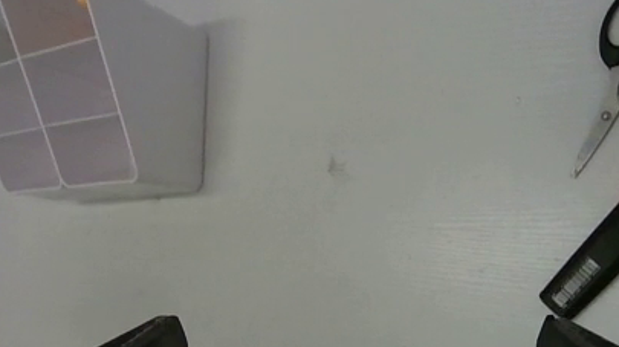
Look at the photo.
Question: After mirroring the image left-to-right, on which side of the gripper, left or right, would the black-handled scissors sit?
Answer: left

Question: In normalised coordinates running from -1 at the left edge to +1 at the right edge, is the black-handled scissors's horizontal coordinate negative or positive?
Answer: positive

